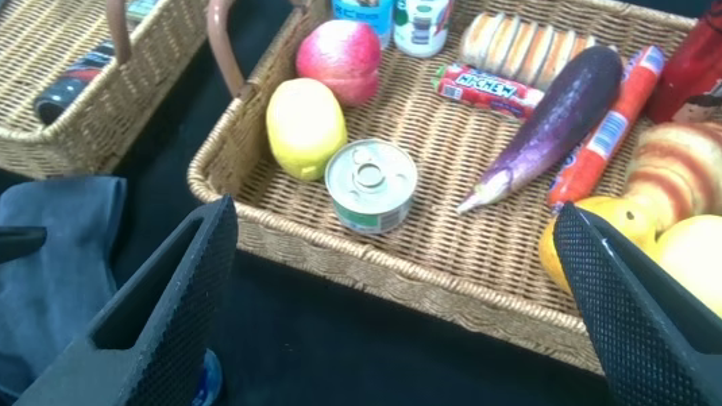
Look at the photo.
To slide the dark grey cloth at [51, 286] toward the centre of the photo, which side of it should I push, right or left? left
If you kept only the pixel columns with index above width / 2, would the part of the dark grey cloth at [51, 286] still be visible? no
